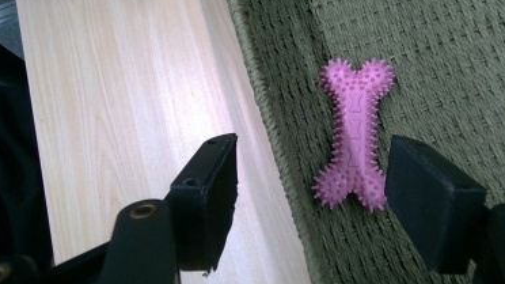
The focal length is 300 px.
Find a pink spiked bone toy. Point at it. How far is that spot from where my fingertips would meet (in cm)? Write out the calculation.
Where the fingertips would meet: pixel (306, 150), depth ≈ 11.2 cm
Pink spiked bone toy: pixel (356, 89), depth ≈ 22.7 cm
Forward = object depth − fingertip depth = 22.7 − 11.2 = 11.5 cm
Right of the fingertips ≈ 4.7 cm
Down from the fingertips ≈ -4.0 cm
Total distance = √(forward² + right² + down²) = √(11.5² + 4.7² + (-4.0)²) = 13.1 cm
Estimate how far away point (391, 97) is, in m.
0.249
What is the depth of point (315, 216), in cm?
24.1
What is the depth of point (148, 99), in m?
0.288
